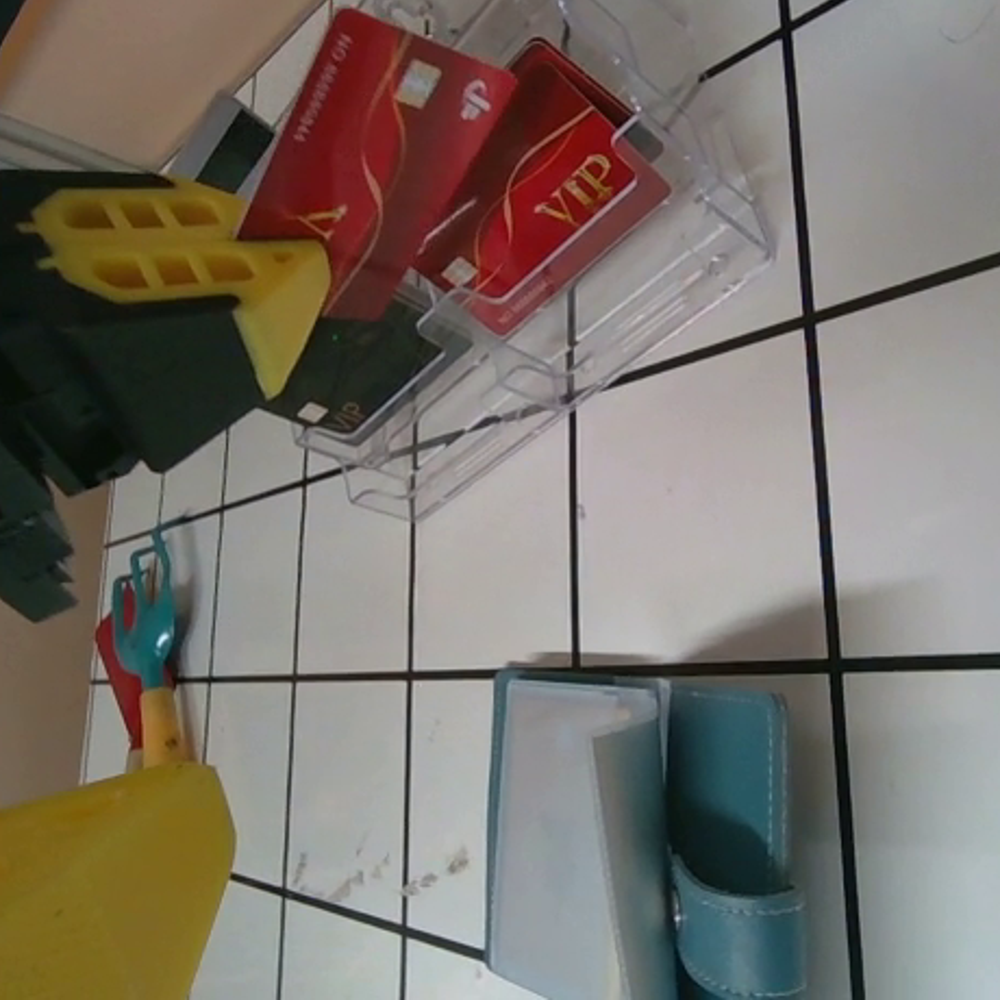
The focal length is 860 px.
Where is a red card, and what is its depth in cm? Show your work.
Location: (394, 114)
Opposite edges: (328, 258), (429, 41)
Span in pixels = √((429 − 328)² + (258 − 41)²) = 239 px
Physical span ≈ 6.4 cm
Distance = focal length × physical span ÷ span in pixels = 860 × 6.4 ÷ 239 = 23.0 cm
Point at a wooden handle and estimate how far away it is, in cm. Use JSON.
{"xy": [161, 738], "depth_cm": 47.9}
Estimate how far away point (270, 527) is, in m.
0.465
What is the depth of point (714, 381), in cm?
27.4
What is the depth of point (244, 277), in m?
0.215
